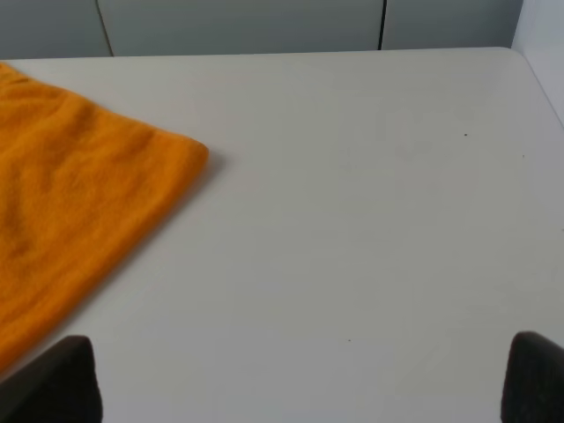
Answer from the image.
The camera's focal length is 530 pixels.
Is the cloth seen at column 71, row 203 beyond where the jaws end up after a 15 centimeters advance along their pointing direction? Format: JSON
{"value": true}
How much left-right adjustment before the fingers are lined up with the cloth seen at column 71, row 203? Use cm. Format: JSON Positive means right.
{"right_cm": -17.7}
